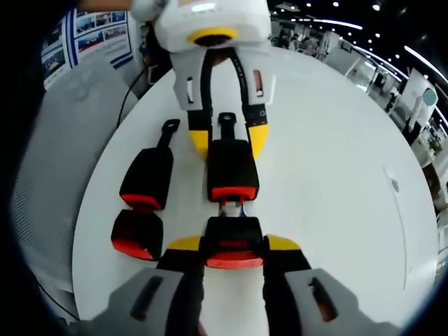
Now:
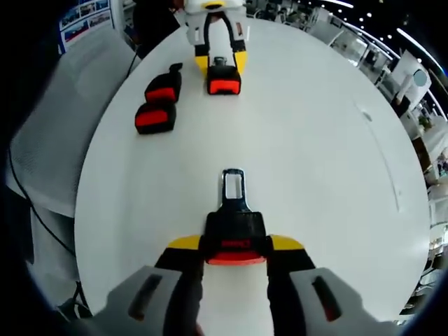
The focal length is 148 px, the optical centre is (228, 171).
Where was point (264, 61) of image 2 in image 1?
[285, 119]
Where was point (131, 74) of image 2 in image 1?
[121, 124]
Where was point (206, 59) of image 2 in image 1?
[207, 135]
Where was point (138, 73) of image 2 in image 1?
[128, 125]
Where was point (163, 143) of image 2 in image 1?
hidden
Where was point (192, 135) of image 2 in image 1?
hidden
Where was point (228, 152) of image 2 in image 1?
[225, 296]
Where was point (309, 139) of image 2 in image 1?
[329, 262]
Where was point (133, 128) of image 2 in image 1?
hidden
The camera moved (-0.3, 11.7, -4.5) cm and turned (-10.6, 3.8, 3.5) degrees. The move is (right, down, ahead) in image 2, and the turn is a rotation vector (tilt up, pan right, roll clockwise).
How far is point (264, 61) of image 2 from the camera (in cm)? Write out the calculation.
Same point in image 1: (285, 119)
Lens distortion: too large to triangulate
Depth ≈ 27.9 cm
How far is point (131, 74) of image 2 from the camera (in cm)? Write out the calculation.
Same point in image 1: (121, 124)
Lens distortion: too large to triangulate
Depth ≈ 24.8 cm
